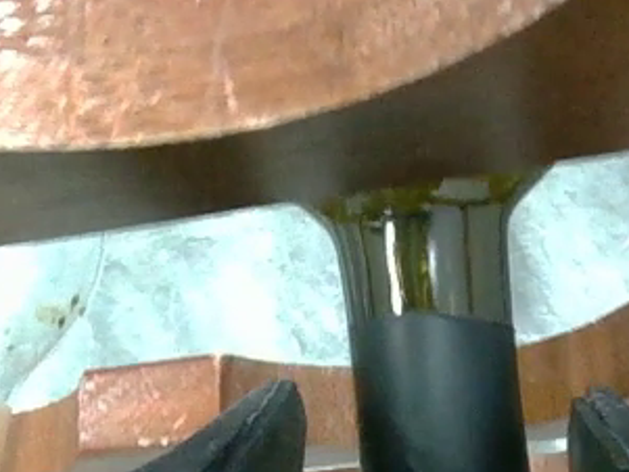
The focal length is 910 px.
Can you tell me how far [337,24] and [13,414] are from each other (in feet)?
0.47

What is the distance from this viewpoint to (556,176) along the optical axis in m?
0.32

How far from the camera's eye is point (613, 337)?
0.480 feet

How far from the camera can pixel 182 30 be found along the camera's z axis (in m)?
0.07

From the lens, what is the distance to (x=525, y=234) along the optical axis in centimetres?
31.4

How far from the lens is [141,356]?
339 mm

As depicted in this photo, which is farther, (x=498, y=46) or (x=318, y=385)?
(x=318, y=385)

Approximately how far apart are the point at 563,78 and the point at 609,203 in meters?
0.26

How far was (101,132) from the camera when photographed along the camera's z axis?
2.71 inches

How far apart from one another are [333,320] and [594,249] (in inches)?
3.72

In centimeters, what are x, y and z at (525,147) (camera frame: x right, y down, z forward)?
(1.7, -0.7, 7.0)

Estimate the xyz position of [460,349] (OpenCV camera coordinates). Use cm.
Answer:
(2.3, 1.8, 13.7)

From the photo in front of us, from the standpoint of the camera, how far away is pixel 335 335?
12.57 inches

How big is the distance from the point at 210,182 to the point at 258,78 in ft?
0.04

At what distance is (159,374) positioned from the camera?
161 mm

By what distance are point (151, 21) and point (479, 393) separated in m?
0.09

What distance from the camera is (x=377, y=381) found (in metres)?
0.14

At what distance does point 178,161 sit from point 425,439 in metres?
0.08

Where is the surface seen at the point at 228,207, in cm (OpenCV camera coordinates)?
(-0.7, -0.2, 8.0)
